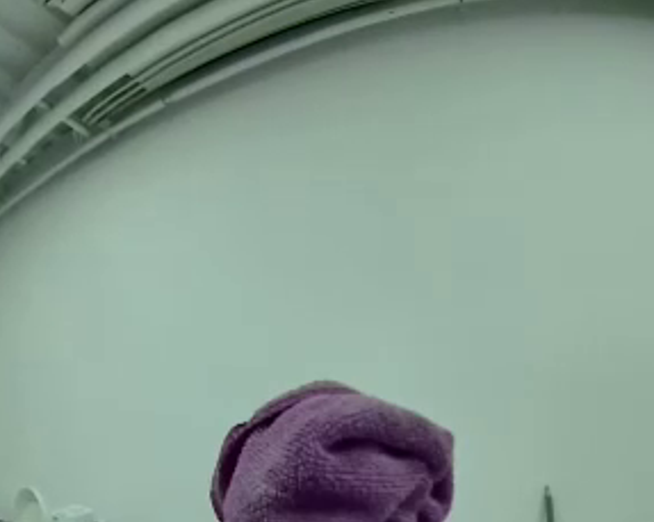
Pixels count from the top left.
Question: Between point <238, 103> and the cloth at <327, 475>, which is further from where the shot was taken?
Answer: point <238, 103>

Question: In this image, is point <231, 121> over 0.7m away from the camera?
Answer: yes

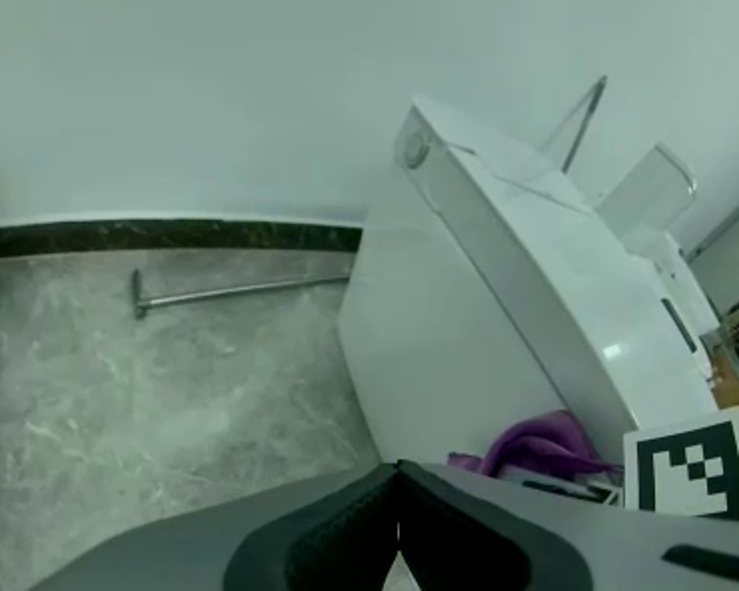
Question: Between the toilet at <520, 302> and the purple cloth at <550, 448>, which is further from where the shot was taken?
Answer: the toilet

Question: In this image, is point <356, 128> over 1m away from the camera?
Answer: no

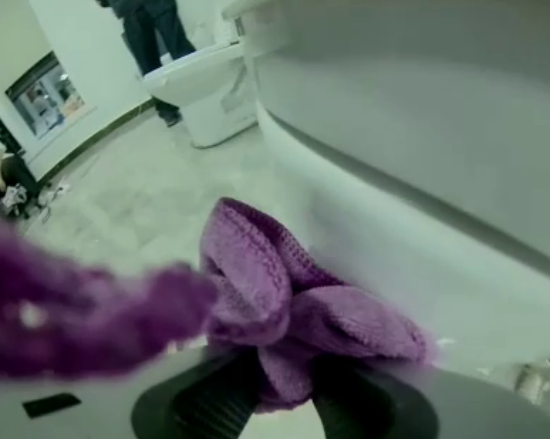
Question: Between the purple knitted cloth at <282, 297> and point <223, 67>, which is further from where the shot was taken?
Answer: point <223, 67>

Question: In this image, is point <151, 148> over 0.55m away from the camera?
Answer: yes

